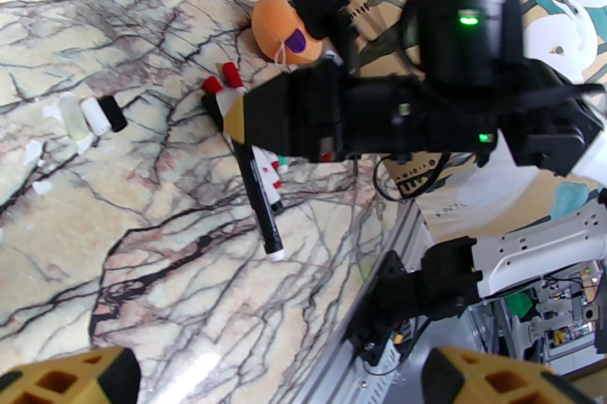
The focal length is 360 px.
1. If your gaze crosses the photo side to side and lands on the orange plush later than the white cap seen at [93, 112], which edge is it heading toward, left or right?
Right.
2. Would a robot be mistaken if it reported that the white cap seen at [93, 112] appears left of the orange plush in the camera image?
No.
